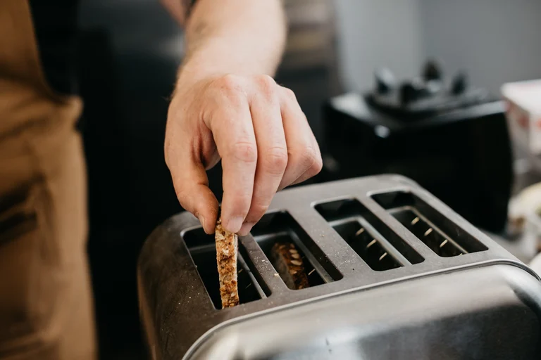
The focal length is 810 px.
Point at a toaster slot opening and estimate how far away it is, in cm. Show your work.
Pixel: (428, 223)
Endpoints: (376, 194), (483, 250)
Apparent span = sqrt((483 - 376)^2 + (250 - 194)^2) = 121 px
Actual span: about 8.8 cm
Distance = focal length * actual span / apparent span = 810 * 8.8 / 121 = 58.9 cm
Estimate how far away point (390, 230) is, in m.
0.565
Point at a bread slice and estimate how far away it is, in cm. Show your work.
Pixel: (227, 265)
Endpoints: (220, 218), (230, 306)
Apparent span = sqrt((230 - 220)^2 + (306 - 218)^2) = 89 px
Actual span: about 5.6 cm
Distance = focal length * actual span / apparent span = 810 * 5.6 / 89 = 51.0 cm
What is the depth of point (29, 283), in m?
0.849
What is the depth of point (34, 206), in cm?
86.7
